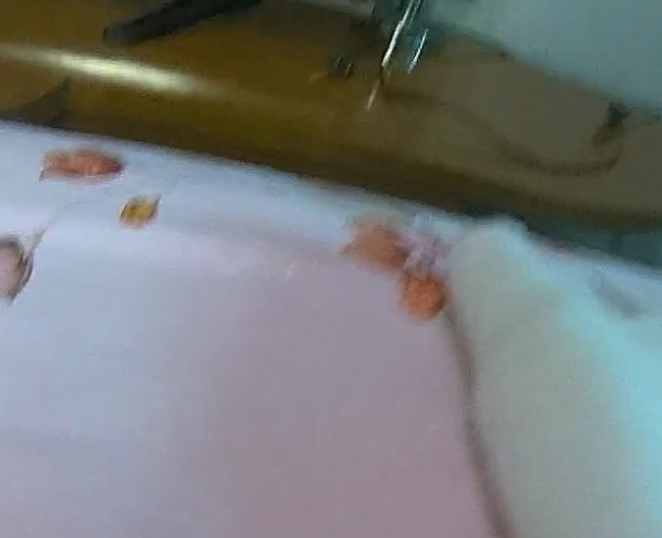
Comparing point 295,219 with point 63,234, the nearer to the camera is point 63,234.
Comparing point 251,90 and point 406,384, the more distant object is point 251,90.
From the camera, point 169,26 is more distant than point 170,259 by 385 millimetres.
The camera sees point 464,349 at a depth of 285 millimetres.
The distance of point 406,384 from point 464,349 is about 35 millimetres.
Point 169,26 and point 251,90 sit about 115 millimetres from each other.
